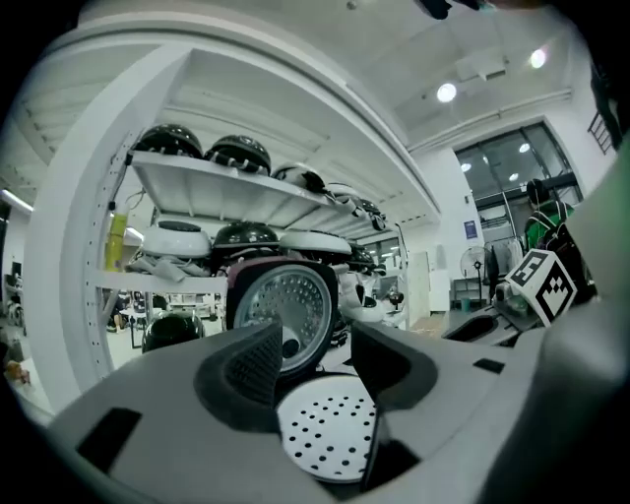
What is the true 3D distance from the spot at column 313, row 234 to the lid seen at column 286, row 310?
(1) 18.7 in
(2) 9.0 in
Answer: 1
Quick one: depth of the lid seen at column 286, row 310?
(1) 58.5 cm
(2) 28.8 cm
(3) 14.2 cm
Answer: 2
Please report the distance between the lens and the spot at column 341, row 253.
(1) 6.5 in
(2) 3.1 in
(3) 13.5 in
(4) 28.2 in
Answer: 4
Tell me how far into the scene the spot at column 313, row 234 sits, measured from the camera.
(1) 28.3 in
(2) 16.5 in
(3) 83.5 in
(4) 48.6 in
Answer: 1
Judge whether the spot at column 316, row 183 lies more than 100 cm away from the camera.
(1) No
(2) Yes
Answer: 1
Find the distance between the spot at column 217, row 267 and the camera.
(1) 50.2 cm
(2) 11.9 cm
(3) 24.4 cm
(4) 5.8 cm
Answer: 1
